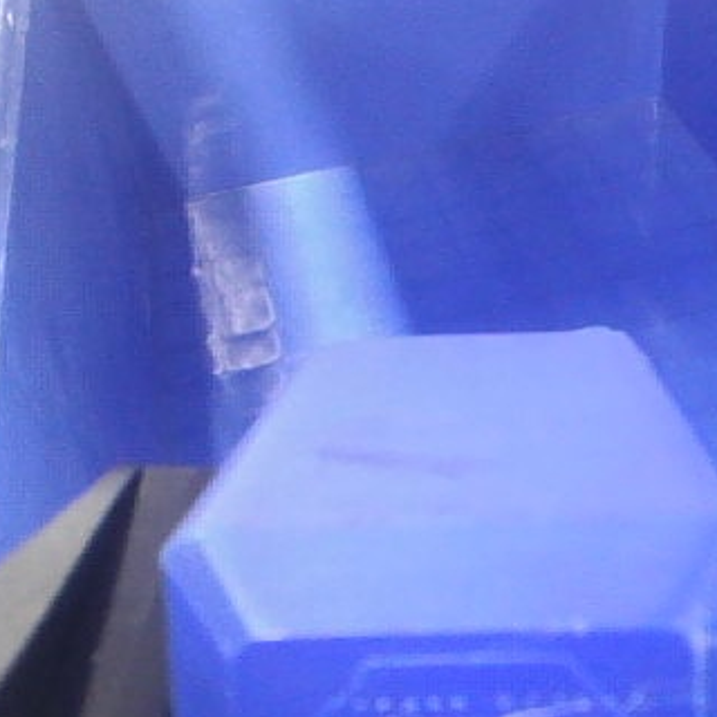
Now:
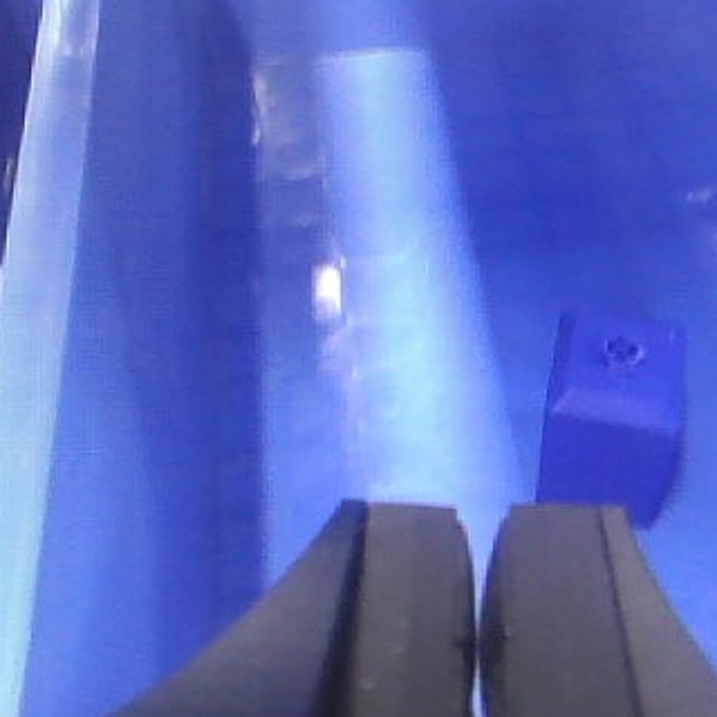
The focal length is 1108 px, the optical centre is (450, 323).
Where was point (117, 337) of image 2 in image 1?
[53, 391]
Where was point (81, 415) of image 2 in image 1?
[15, 442]
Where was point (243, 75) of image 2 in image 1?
[177, 210]
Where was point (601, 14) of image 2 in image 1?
[508, 114]
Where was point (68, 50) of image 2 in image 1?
out of view
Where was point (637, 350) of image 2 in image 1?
hidden
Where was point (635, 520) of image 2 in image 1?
hidden
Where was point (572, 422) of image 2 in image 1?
hidden
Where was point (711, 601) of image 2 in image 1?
hidden
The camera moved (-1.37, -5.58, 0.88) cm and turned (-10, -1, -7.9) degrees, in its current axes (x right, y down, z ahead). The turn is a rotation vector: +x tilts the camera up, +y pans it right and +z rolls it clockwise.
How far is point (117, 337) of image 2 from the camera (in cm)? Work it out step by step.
Same point in image 1: (53, 391)
Lens distortion: small
With the camera's turn undone = (53, 391) rotated by (10, 1, 7.9) degrees = (79, 143)
Disparity in y = 143 - 337 = -194 px
Pixels from centre = 143 - 323 = -180 px
Depth = (focal length * move down - pixels from centre * move ahead) / disparity = (1108 * (-5.58) - (-180) * 0.88) / (-194) = (-6182.64 - (-158.4)) / (-194) = -6024.24 / (-194) = 31.1 cm
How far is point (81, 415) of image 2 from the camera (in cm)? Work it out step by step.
Same point in image 1: (15, 442)
Lens distortion: small
With the camera's turn undone = (15, 442) rotated by (10, 1, 7.9) degrees = (38, 189)
Disparity in y = 189 - 415 = -226 px
Pixels from centre = 189 - 323 = -134 px
Depth = (focal length * move down - pixels from centre * move ahead) / disparity = (1108 * (-5.58) - (-134) * 0.88) / (-226) = (-6182.64 - (-117.92)) / (-226) = -6064.72 / (-226) = 26.8 cm
